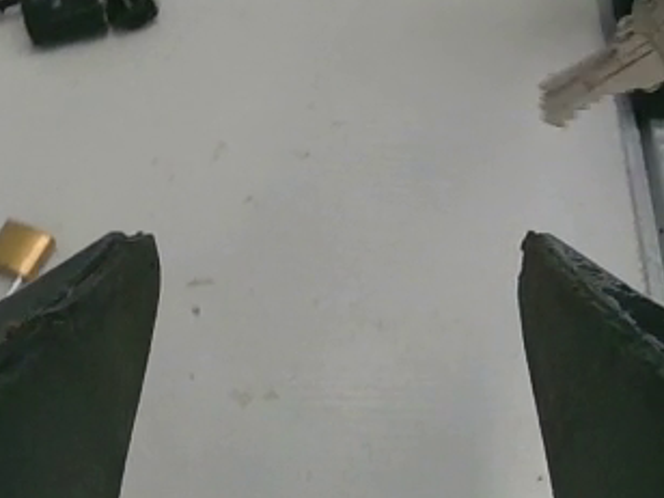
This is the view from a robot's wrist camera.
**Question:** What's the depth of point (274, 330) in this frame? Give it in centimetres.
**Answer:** approx. 44 cm

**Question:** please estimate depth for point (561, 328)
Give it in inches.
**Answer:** approx. 5 in

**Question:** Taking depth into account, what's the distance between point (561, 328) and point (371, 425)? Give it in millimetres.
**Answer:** approx. 298 mm

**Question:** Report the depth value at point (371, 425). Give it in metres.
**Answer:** approx. 0.41 m

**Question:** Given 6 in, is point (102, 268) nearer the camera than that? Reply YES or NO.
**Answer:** YES

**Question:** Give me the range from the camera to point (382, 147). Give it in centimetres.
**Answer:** approx. 49 cm

